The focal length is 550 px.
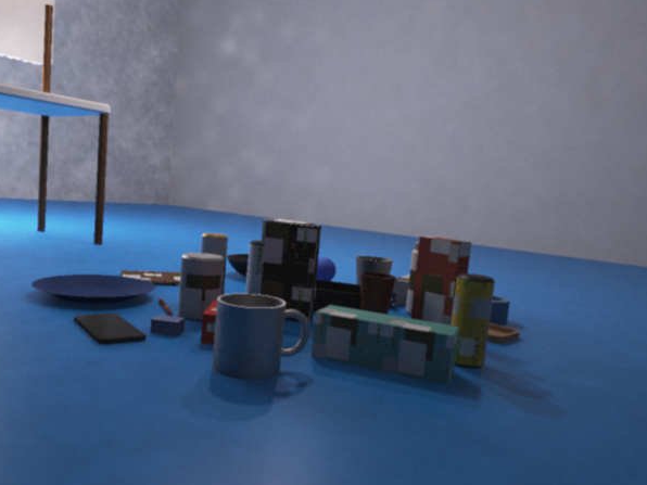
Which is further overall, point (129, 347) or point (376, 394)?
point (129, 347)

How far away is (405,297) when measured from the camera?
125.8 cm

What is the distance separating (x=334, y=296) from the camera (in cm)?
108.7

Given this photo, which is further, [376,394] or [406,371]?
[406,371]

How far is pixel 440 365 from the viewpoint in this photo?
0.74m

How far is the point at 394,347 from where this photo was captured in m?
0.76

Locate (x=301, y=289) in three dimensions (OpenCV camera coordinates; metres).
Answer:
(-0.040, 0.085, 1.000)

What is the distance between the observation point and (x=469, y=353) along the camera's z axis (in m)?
0.82

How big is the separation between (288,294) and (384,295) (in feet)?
0.59

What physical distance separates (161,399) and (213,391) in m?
0.06

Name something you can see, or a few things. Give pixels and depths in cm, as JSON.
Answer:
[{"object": "phone", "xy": [109, 329], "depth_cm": 80.6}, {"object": "box", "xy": [291, 265], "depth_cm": 99.9}]

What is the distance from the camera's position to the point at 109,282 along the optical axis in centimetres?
113.8

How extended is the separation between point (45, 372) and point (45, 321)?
9.41 inches

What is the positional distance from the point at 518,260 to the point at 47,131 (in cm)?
207.6

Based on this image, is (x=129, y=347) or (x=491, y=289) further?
(x=491, y=289)

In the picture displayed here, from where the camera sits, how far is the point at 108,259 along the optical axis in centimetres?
151.2

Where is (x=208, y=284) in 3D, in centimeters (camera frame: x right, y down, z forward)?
(-19.5, 7.2, 93.3)

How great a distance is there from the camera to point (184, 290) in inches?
36.86
